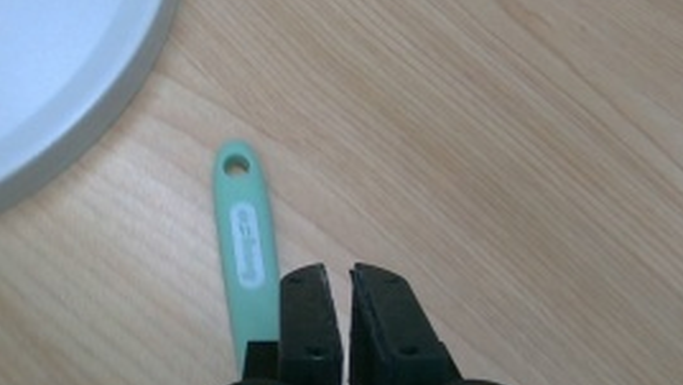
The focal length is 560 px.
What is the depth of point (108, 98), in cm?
16.0
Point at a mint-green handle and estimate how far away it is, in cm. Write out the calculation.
Position in the image: (243, 205)
Edge pixels: (223, 257), (273, 251)
Span in pixels = sqrt((273 - 223)**2 + (257 - 251)**2) = 50 px
Real span ~ 1.4 cm
Distance = focal length * real span / span in pixels = 560 * 1.4 / 50 = 15.7 cm
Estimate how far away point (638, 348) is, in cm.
15.3
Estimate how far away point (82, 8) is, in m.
0.167
